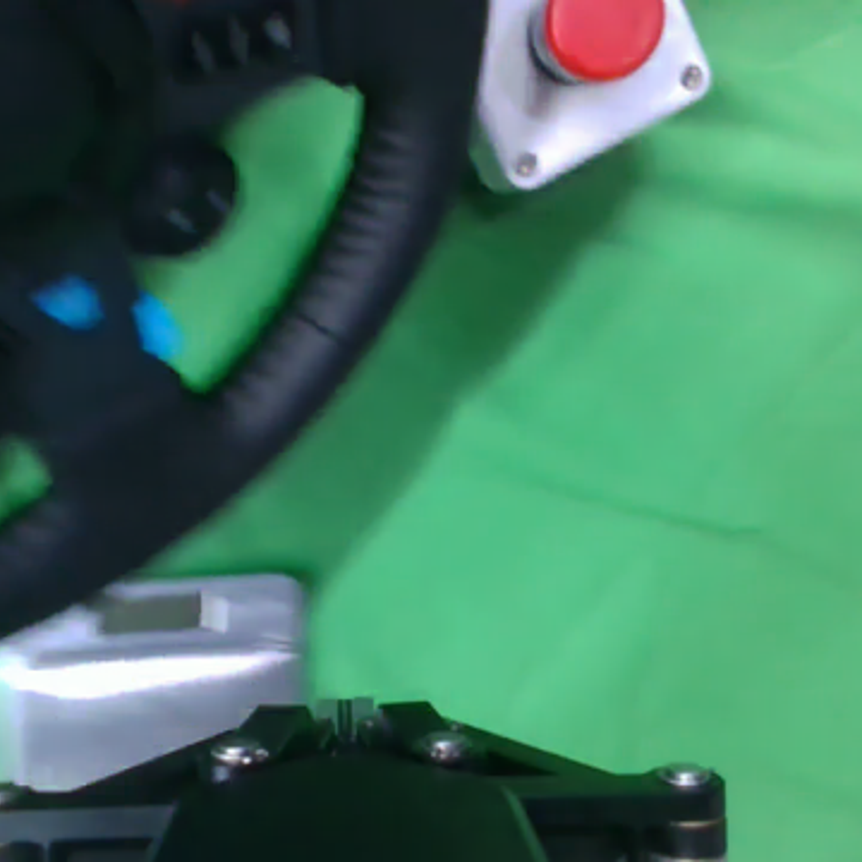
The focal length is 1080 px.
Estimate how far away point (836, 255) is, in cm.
39.1
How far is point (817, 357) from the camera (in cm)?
39.8
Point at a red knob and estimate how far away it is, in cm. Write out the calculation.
Location: (580, 44)
Endpoints: (535, 41), (659, 41)
Size in the image = 659 − 535 = 124 px
True size ≈ 3.2 cm
Distance = focal length × true size ÷ size in the image = 1080 × 3.2 ÷ 124 = 27.9 cm
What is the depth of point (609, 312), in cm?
38.7
